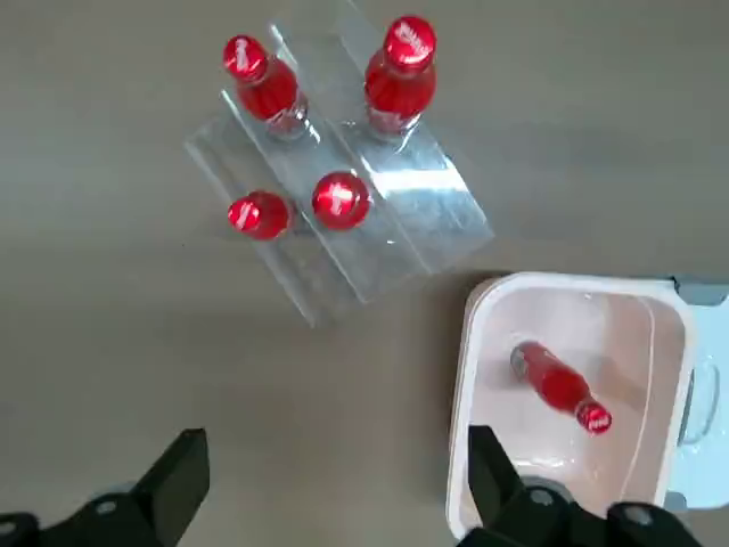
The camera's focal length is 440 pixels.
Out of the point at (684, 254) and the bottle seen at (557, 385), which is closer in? The bottle seen at (557, 385) is the nearer one.
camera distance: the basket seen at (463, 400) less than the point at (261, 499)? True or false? true
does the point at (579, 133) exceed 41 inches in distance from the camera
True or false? false
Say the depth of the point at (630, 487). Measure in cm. About 52.8 centimeters from the camera.
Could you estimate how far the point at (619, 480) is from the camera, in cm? Estimated at 54.7 centimeters.
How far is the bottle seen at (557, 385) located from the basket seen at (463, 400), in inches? My estimate is 4.4 inches.
